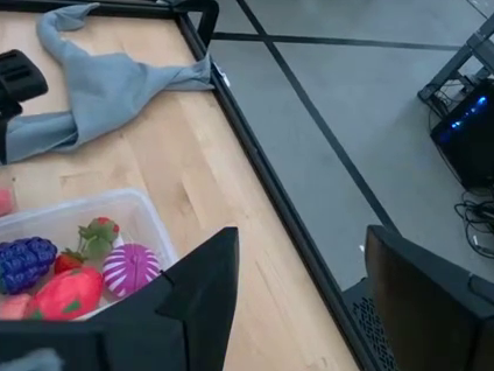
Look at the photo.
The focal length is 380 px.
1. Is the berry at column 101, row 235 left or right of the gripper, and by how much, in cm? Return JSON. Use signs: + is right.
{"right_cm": -18.1}
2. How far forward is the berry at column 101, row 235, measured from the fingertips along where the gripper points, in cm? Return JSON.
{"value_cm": 25.0}
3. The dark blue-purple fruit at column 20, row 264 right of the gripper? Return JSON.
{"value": false}
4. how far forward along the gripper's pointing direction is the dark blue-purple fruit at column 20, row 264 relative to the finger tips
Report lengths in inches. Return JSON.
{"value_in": 7.5}
